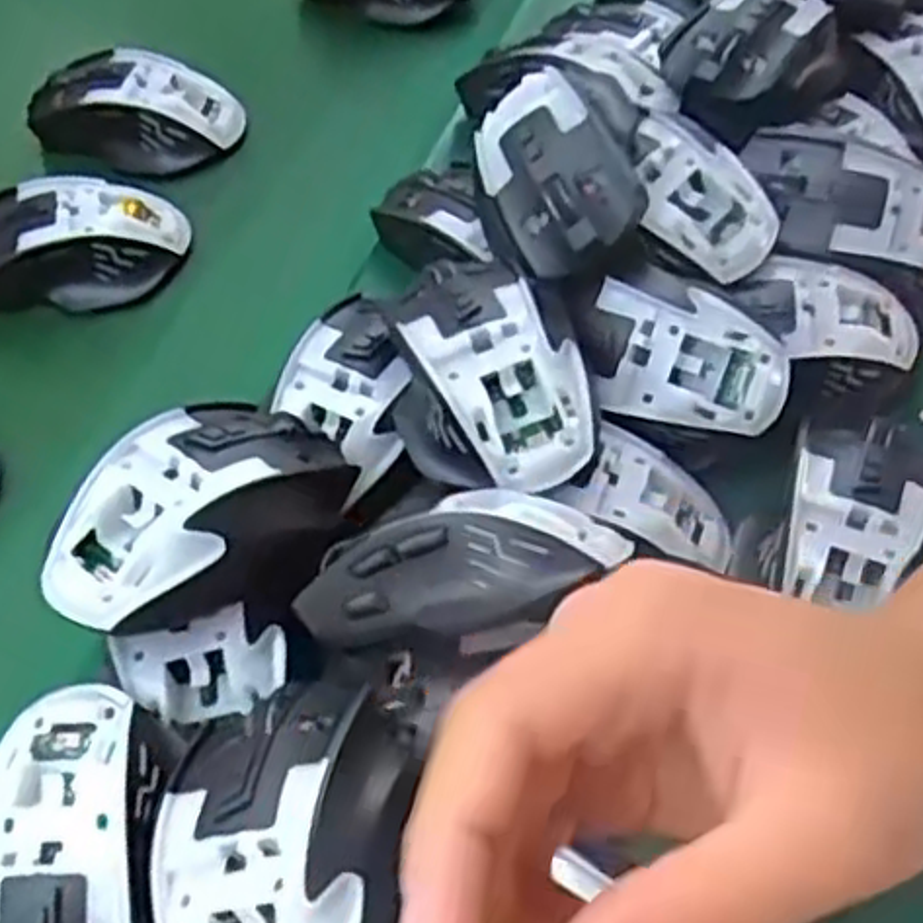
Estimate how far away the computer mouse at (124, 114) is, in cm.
62.0
